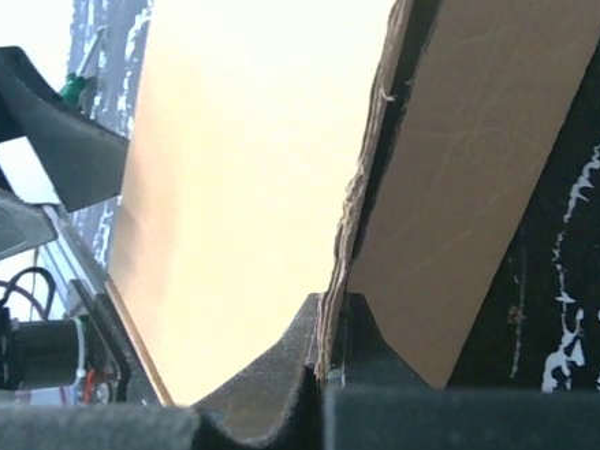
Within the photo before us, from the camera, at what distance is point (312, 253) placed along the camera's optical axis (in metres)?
0.169

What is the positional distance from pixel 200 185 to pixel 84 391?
0.419m

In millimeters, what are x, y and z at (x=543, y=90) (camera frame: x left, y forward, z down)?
(-66, 156, -37)

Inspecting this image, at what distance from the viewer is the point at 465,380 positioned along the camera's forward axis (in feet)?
0.640

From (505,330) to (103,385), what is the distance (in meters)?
0.450

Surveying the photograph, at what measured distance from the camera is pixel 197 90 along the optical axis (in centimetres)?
23.6

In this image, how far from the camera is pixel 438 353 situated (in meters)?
0.187

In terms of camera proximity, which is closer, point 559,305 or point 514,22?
point 514,22

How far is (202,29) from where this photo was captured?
0.233 metres

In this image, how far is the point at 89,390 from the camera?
57.1 cm

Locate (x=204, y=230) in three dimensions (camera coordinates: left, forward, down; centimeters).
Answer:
(3.5, 23.0, 0.2)

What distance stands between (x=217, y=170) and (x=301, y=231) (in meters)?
0.059

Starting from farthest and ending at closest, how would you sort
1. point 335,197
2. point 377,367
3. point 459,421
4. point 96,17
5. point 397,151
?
point 96,17 → point 335,197 → point 397,151 → point 377,367 → point 459,421

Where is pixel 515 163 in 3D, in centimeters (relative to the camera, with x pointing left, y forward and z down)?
(-6.2, 16.4, -1.8)

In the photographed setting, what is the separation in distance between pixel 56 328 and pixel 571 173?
51.6 centimetres

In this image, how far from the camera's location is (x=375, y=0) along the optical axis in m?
0.146

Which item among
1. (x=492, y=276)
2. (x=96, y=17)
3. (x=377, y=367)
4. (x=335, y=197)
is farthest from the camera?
(x=96, y=17)

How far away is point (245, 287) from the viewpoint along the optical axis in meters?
0.202

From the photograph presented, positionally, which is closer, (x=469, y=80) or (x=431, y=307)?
(x=469, y=80)

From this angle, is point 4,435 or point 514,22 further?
point 514,22

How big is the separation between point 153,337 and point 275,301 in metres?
0.106

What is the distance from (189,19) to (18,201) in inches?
4.07

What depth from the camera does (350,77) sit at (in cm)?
15.4
